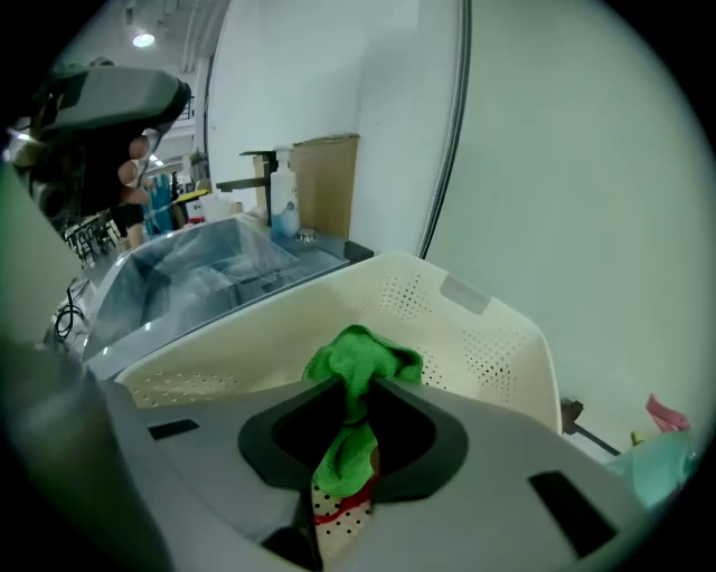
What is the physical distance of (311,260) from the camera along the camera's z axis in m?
0.249

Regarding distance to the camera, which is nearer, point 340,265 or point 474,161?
point 340,265

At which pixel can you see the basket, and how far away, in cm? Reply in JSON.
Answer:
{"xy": [470, 302], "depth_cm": 22.1}

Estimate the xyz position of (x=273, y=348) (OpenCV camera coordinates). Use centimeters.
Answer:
(-8.3, 5.8, 15.0)

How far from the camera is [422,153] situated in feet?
0.868

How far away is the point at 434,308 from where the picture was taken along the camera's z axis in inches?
10.05

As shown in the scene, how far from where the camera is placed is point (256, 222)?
0.368 m

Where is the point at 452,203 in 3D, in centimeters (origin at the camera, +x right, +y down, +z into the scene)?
(23.6, -21.5, 36.8)

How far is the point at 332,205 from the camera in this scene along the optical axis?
1.121 ft

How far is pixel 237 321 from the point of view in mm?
114

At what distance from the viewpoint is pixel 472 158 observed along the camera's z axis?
0.949 ft

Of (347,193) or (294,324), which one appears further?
(347,193)

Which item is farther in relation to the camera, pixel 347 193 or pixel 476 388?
pixel 347 193

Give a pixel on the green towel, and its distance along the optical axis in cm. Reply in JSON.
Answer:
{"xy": [360, 355], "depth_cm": 10.7}

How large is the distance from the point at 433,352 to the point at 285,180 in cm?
39.7

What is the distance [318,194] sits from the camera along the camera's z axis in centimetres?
35.7

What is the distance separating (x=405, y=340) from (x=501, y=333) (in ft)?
0.510

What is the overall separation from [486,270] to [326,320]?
1.377 ft

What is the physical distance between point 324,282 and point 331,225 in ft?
0.791
